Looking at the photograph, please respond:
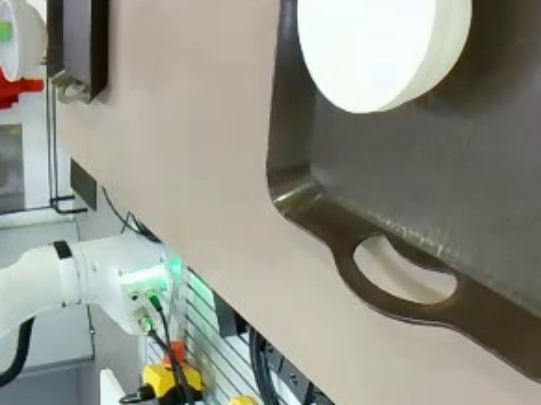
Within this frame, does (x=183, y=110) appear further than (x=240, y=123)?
Yes

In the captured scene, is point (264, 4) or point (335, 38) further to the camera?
point (264, 4)

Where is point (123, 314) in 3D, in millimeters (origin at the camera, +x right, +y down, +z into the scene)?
(-255, 193, 1140)

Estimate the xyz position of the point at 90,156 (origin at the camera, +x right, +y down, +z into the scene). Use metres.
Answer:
(-0.280, -0.076, 1.033)

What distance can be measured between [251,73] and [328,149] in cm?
12.7

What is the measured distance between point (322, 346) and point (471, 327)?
187 millimetres

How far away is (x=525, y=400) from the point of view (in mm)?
332

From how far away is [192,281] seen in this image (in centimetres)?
107.9

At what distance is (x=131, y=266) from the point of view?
112.4cm

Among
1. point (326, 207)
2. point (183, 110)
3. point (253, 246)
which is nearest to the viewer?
point (326, 207)

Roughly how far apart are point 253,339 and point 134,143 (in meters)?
0.302

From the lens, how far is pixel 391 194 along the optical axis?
419 mm

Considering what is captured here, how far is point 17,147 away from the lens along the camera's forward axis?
14.116 ft

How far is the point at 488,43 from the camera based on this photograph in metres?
0.337

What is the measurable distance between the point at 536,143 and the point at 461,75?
0.204 ft

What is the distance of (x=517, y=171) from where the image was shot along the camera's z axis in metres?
0.328

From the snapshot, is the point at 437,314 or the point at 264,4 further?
the point at 264,4

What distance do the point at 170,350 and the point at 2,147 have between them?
3590 millimetres

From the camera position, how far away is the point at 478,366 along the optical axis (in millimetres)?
363

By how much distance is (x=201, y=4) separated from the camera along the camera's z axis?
25.15 inches

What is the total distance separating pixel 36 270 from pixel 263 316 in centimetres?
60.7

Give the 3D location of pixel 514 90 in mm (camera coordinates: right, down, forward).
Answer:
(123, -60, 325)

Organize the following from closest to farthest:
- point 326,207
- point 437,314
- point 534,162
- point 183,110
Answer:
1. point 534,162
2. point 437,314
3. point 326,207
4. point 183,110
